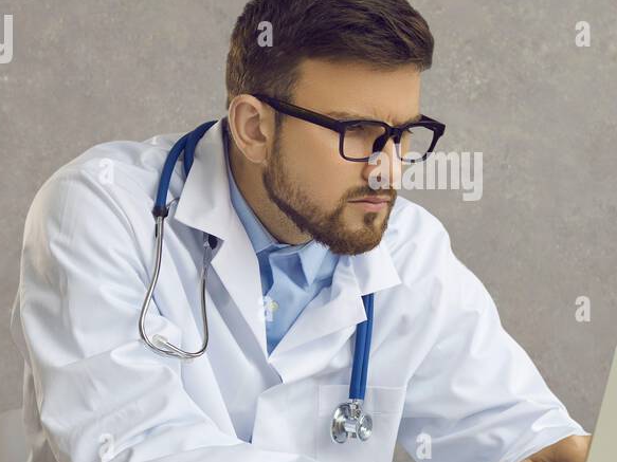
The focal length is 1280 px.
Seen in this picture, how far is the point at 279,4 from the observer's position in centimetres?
185

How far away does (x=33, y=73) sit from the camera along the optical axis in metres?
3.31

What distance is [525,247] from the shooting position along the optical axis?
328 centimetres

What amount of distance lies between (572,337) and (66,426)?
1.99 m

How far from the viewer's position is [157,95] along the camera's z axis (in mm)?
3300

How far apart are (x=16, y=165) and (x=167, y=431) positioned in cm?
193

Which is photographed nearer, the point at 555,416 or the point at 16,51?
the point at 555,416

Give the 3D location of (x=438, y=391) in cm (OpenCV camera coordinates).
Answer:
(20, 24, 192)

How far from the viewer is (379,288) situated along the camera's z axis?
1.87m

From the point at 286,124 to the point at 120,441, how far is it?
0.52 meters

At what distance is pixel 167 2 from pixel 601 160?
1.18 meters

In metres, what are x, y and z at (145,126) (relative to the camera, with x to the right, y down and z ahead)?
(-0.41, -0.27, 3.31)

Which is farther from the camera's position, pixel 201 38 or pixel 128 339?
pixel 201 38

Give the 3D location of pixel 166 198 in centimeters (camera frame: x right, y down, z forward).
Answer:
(-20, -5, 185)

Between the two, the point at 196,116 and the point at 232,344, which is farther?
the point at 196,116

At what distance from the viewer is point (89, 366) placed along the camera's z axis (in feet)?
5.12

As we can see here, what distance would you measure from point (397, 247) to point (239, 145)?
0.30m

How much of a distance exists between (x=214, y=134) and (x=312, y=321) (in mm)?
336

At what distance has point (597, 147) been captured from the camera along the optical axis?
326 centimetres

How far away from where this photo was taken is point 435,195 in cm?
330

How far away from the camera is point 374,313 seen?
190 centimetres
